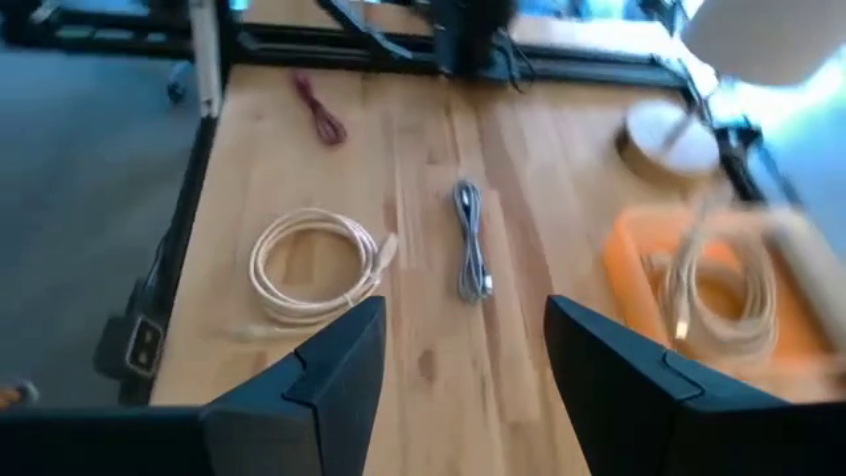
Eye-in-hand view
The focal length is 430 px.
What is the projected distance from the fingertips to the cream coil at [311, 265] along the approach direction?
33.3cm or so.
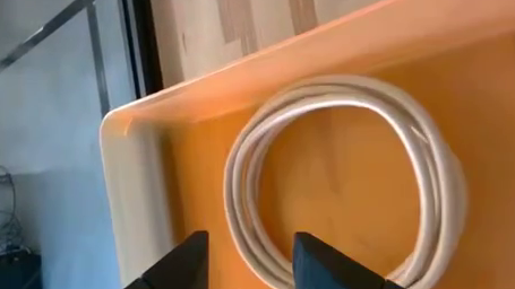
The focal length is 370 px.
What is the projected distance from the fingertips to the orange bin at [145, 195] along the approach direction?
16.3cm or so.
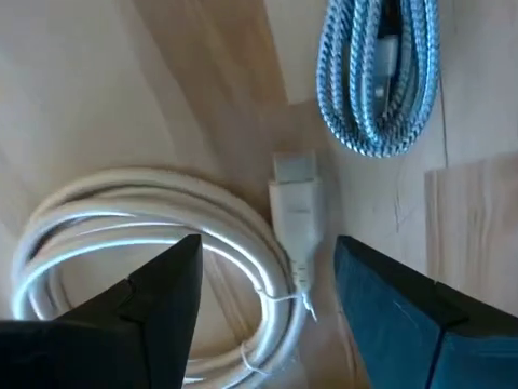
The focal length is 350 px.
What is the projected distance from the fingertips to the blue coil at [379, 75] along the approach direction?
1.7cm or so.
